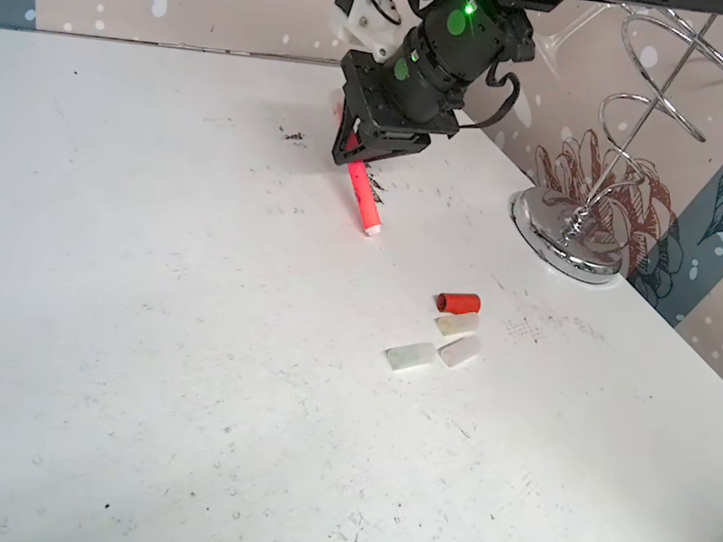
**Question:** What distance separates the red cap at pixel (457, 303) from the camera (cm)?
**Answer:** Around 48.4 cm.

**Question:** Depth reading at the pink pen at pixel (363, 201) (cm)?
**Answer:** Around 52.7 cm.

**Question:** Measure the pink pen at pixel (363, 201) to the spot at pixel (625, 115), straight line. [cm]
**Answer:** Around 40.7 cm.

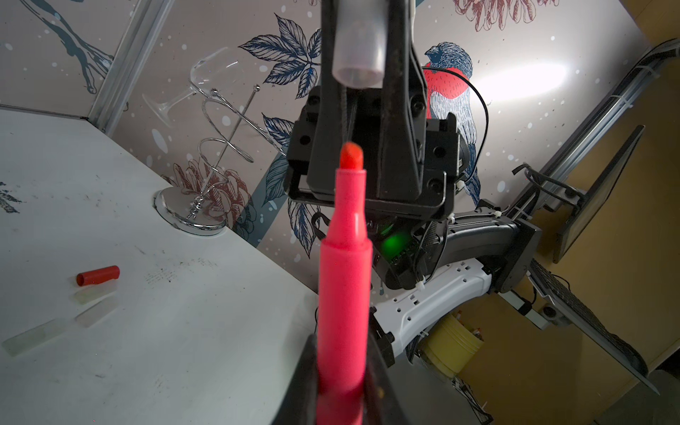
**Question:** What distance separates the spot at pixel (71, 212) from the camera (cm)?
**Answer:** Around 36.5 cm.

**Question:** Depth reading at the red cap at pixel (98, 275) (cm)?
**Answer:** Around 30.6 cm.

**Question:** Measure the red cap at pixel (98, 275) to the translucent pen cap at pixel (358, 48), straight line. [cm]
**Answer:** Around 41.3 cm.

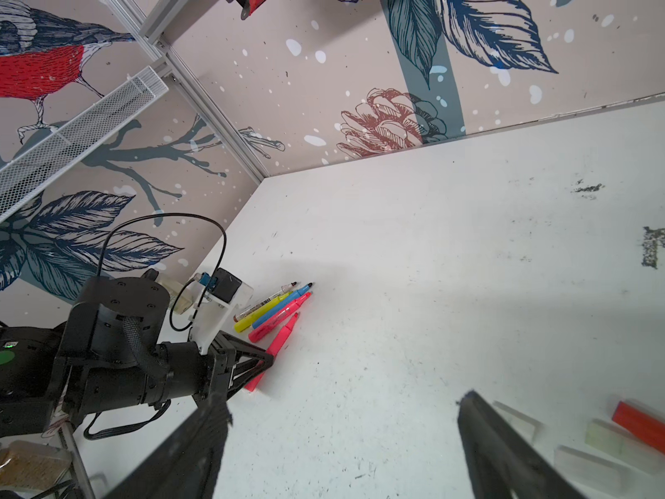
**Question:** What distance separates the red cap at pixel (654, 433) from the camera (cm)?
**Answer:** Around 18.2 cm.

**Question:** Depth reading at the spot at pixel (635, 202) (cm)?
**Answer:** Around 28.1 cm.

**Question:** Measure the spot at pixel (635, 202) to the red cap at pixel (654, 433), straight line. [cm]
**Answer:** Around 21.6 cm.

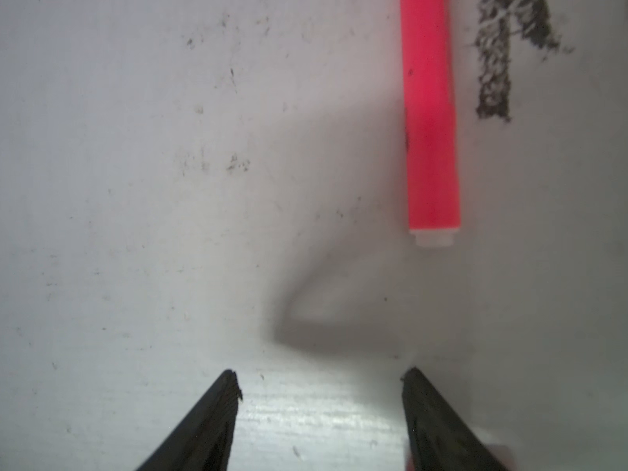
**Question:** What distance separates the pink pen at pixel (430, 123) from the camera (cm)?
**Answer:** Around 7.9 cm.

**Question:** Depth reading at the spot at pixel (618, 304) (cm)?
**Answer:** Around 7.8 cm.

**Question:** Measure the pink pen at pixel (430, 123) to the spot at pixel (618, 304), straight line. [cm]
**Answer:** Around 7.7 cm.

